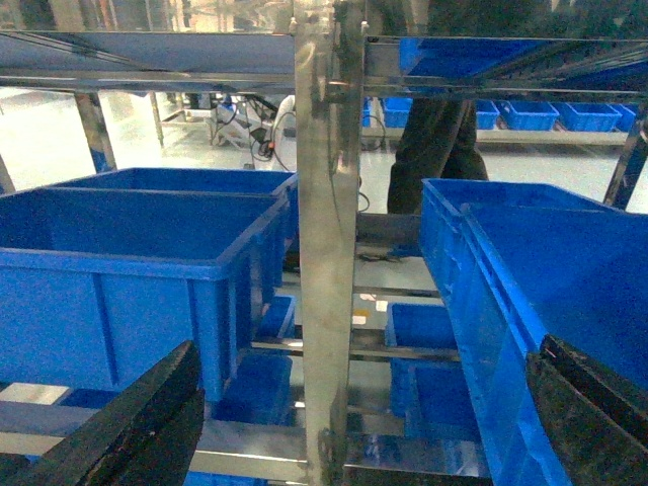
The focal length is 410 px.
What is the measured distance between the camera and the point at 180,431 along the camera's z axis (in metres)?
0.087

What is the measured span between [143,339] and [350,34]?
36.9 cm

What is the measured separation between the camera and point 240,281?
1.535 feet

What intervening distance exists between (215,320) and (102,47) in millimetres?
261

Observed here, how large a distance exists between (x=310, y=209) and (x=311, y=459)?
0.269 m

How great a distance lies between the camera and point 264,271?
605 mm

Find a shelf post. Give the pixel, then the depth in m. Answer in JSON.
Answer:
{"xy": [325, 253], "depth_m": 0.275}

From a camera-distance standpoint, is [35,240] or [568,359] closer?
[568,359]

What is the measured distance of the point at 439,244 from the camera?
0.787 m

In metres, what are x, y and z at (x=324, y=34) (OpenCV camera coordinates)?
(-0.004, -0.112, 0.208)

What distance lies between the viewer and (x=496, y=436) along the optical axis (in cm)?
38.7

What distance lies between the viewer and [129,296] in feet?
1.363

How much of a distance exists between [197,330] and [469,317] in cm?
33.9

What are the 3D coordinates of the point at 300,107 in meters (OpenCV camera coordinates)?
(-0.018, -0.082, 0.229)

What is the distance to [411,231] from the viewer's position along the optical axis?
3.587 feet

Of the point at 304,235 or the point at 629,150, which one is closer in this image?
the point at 304,235

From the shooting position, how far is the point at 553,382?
0.303ft

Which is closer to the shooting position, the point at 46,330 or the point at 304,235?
the point at 304,235
